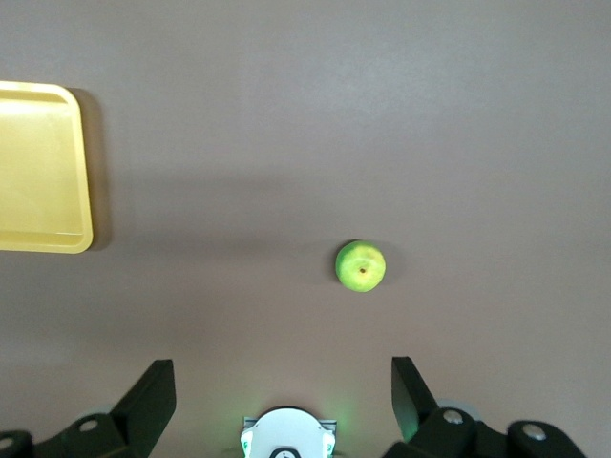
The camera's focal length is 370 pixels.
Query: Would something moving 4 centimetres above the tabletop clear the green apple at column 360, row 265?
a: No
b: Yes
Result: a
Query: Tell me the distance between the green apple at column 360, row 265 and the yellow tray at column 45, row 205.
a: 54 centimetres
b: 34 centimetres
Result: a
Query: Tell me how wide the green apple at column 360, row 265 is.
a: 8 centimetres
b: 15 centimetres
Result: a
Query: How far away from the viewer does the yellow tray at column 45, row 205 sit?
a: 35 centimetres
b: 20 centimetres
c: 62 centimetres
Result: c
